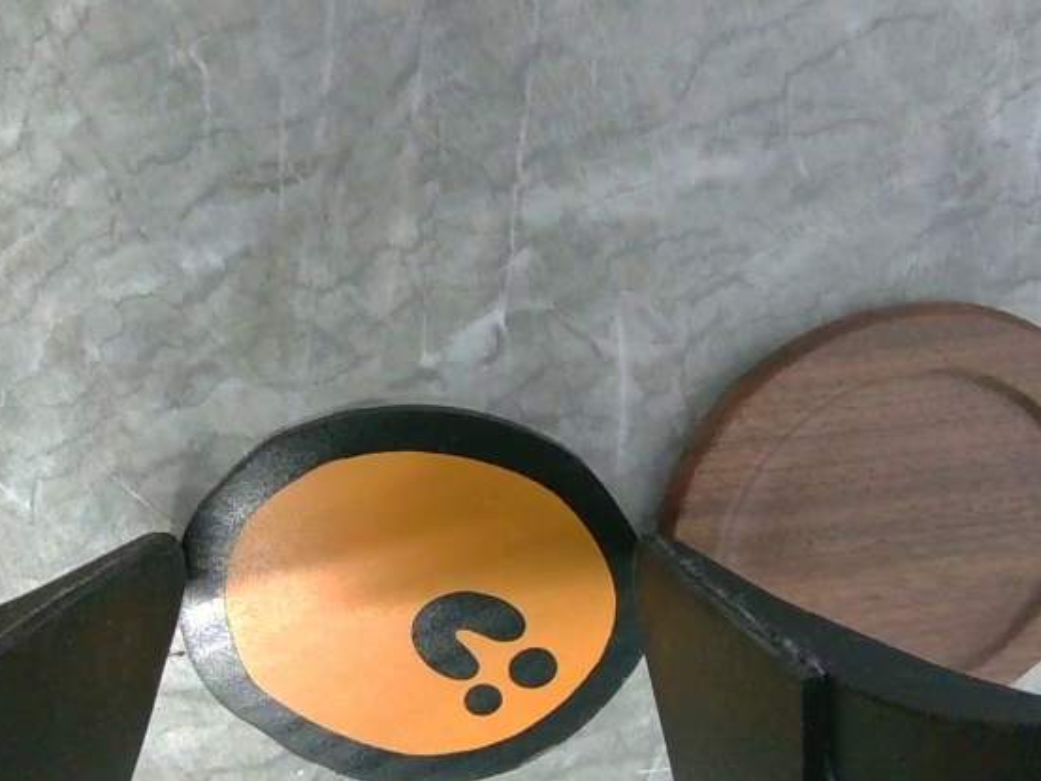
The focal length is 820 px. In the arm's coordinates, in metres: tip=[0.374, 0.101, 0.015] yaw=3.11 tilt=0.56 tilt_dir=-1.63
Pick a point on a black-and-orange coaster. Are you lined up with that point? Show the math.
Black-and-orange coaster: pixel (418, 591)
Going straight down, the gripper lands at: (407, 539)
Offset right in the picture ~ 0.001 m
Offset up in the picture ~ -0.011 m
Picture right, in the arm's axes = (cos(yaw), sin(yaw)) = (cos(3.11), sin(3.11)) = (-1.000, 0.032)
Picture up, in the arm's axes = (-sin(yaw), cos(yaw)) = (-0.032, -1.000)
Move = offset right * picture right + offset up * picture up = 0.001 * (-1.000, 0.032) + (-0.011) * (-0.032, -1.000) = (-0.001, 0.011) m
Goal = tip + move = (0.374, 0.101) + (-0.001, 0.011) = (0.373, 0.112) m
Length of the move = sqrt((-0.001)**2 + 0.011**2) = 0.011 m
Lined up (within 0.02 m)? 0.011 < 0.02, so yes
